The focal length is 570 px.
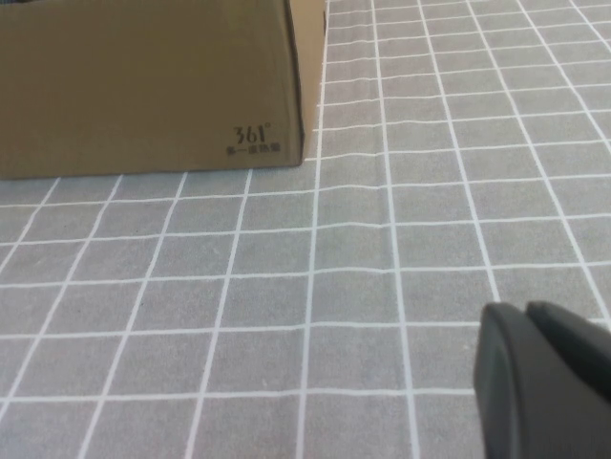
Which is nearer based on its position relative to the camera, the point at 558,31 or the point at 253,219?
the point at 253,219

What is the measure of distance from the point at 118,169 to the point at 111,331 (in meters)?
0.152

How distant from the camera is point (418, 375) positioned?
0.877 ft

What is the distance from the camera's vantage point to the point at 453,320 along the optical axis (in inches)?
11.40

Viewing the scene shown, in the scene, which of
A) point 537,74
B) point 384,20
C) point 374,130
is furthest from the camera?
point 384,20

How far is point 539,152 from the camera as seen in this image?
39.2cm

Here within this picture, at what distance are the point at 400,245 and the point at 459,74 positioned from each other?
0.223 metres

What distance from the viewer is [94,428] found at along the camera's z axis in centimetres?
26.4

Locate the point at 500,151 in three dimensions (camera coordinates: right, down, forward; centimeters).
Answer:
(14.0, -5.8, 39.7)

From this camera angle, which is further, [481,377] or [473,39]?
[473,39]

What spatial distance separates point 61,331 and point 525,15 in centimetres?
50.7

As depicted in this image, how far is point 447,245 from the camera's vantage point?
0.332 metres

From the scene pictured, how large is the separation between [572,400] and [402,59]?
506 millimetres

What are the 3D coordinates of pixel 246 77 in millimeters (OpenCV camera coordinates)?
(-32, -99, 362)

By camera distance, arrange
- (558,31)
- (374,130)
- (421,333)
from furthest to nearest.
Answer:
(558,31)
(374,130)
(421,333)

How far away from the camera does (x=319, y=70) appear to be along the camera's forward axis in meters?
0.496

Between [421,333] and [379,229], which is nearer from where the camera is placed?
[421,333]

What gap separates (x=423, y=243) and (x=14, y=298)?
238mm

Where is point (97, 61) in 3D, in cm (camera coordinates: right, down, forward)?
(-12.5, -10.9, 36.3)

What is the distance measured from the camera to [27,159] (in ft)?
1.375

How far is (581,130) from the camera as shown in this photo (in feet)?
1.336

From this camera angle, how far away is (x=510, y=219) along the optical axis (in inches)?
13.53

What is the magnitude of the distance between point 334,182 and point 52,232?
18.9 cm
